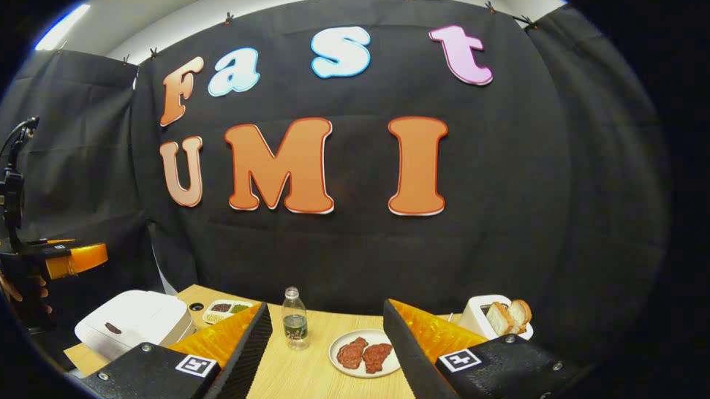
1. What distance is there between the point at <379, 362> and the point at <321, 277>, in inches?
approx. 15 inches
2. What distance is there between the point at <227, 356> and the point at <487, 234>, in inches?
approx. 30 inches
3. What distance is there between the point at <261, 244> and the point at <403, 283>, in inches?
approx. 20 inches
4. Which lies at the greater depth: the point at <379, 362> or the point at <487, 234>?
the point at <487, 234>
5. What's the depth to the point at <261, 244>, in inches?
approx. 29 inches
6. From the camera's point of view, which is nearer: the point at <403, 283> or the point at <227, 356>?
the point at <227, 356>
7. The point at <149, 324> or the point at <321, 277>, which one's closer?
the point at <149, 324>
